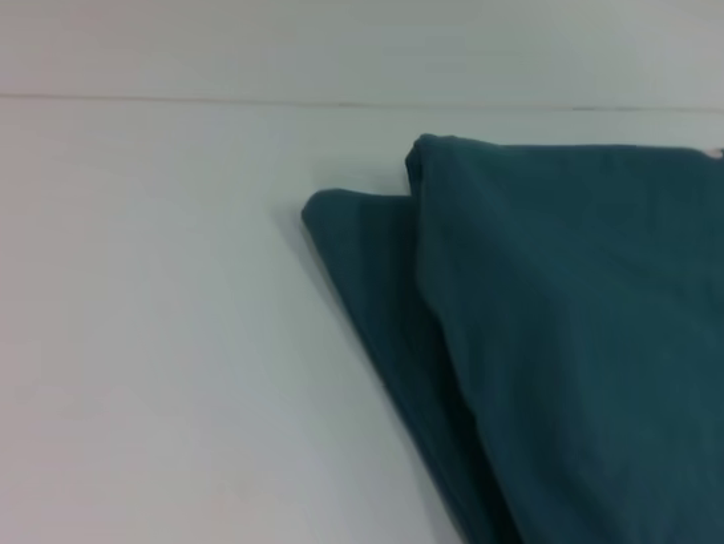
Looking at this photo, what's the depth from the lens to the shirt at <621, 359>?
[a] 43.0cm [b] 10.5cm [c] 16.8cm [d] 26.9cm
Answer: d
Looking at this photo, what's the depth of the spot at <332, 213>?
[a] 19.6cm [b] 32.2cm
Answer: b
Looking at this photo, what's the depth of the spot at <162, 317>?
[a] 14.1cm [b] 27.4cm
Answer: b
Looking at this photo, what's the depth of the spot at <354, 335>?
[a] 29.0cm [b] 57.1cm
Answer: a
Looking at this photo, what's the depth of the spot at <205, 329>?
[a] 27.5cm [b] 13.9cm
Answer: a
